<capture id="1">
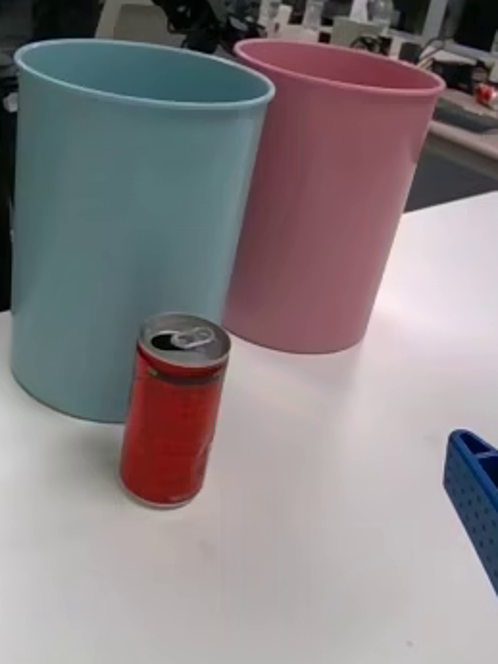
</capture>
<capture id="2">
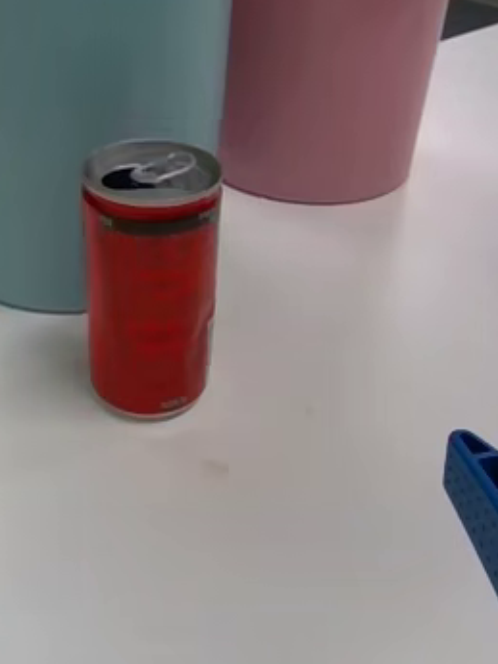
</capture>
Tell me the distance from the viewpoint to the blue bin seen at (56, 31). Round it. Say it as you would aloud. Twenty-eight centimetres
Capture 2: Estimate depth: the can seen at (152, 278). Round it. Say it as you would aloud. Twenty-seven centimetres
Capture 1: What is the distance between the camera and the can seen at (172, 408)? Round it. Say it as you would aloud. Forty-one centimetres
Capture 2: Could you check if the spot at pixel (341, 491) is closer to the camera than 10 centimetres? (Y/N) N
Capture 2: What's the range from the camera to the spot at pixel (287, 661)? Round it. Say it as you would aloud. Twenty-four centimetres
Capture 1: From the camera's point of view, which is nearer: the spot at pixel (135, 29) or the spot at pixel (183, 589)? The spot at pixel (183, 589)
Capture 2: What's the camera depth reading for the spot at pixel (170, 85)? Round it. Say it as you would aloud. Thirty-one centimetres
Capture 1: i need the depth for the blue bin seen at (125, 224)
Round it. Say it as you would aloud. Forty-three centimetres
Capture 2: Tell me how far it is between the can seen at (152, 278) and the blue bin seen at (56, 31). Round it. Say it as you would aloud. Ten centimetres
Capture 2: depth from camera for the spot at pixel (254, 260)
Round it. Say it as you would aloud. Forty-two centimetres
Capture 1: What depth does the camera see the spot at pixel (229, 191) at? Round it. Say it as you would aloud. Forty-five centimetres
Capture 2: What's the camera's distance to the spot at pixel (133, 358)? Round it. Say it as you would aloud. Twenty-nine centimetres
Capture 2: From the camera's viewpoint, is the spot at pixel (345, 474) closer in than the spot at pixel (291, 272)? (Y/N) Y
